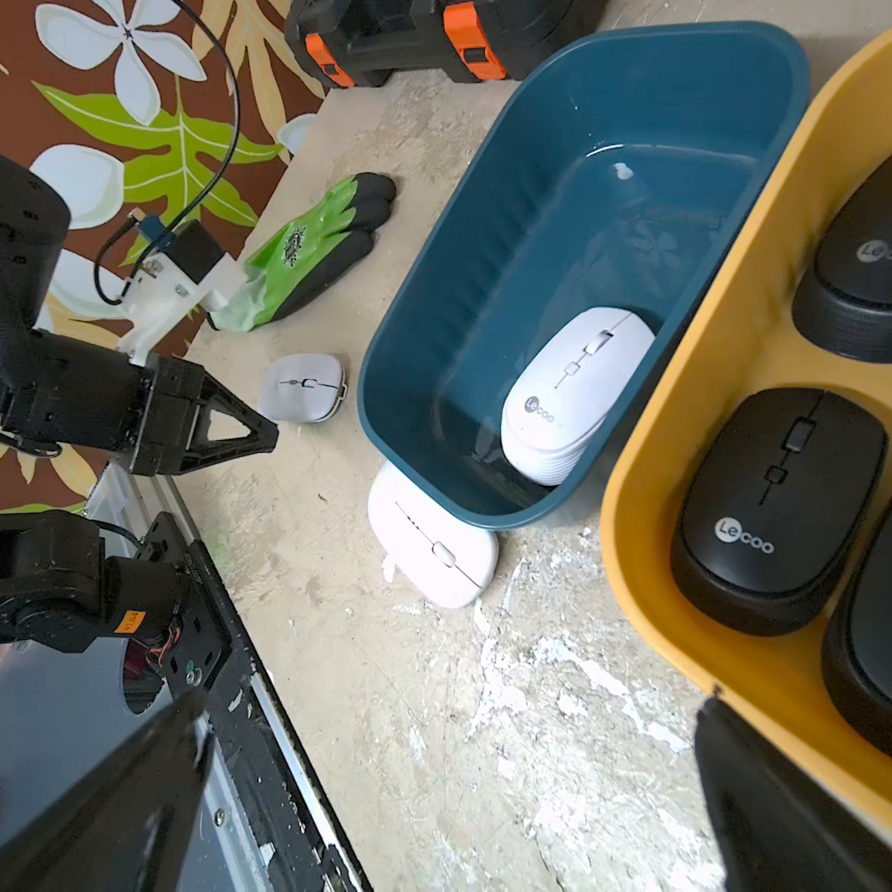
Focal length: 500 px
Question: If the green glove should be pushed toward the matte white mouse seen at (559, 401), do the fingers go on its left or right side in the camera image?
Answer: Left

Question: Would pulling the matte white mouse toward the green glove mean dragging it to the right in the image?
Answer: No

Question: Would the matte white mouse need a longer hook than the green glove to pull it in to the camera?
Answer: No

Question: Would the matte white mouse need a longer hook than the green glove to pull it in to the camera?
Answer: No

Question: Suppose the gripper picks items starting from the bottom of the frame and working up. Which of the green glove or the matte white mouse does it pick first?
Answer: The matte white mouse

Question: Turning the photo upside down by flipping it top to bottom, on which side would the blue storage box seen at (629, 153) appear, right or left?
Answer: Right

